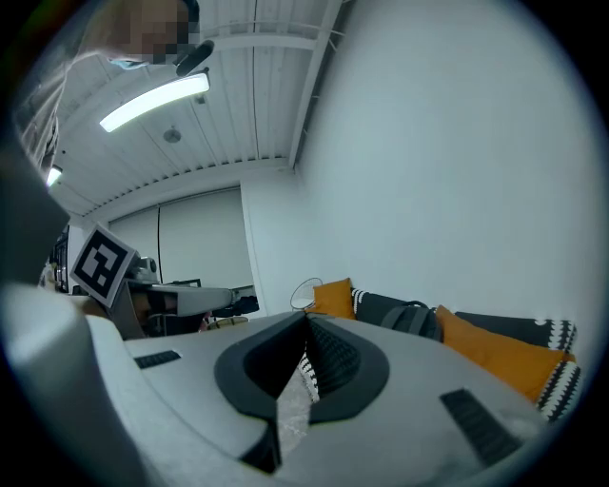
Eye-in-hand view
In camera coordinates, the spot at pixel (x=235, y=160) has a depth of 2111 mm.
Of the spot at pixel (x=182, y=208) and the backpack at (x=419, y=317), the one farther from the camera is the spot at pixel (x=182, y=208).
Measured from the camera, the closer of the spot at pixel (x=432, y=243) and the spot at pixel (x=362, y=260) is the spot at pixel (x=432, y=243).
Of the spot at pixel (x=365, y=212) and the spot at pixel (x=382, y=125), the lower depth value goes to the spot at pixel (x=382, y=125).
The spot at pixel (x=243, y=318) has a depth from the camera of 1732 mm.
